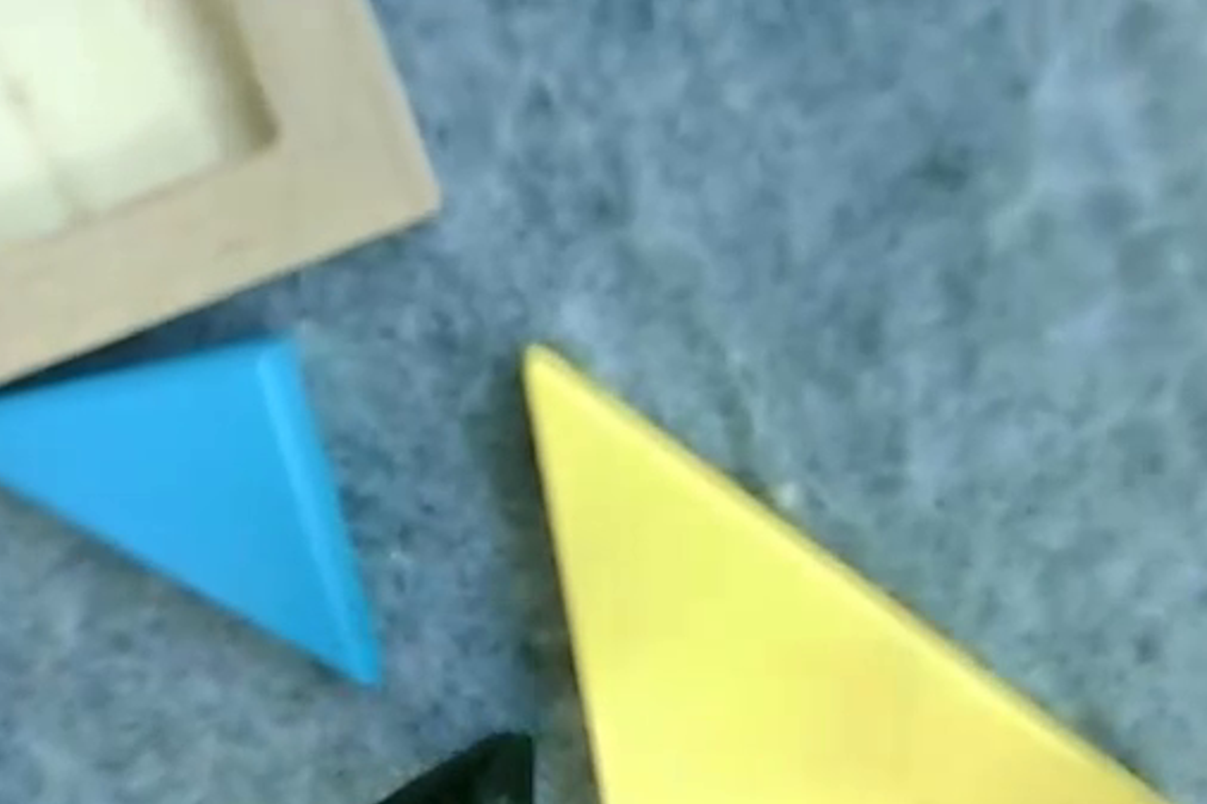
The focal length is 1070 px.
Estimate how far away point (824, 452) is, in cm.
10.7
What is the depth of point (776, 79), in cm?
9.4
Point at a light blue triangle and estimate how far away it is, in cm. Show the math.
Position in the image: (192, 480)
Edge pixels: (141, 563), (263, 339)
Size in pixels = sqrt((263 - 141)^2 + (563 - 339)^2) = 255 px
Physical size: about 2.4 cm
Distance from the camera = focal length * physical size / size in pixels = 1070 * 2.4 / 255 = 10.1 cm
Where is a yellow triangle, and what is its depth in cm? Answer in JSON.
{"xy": [790, 683], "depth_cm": 10.4}
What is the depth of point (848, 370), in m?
0.104
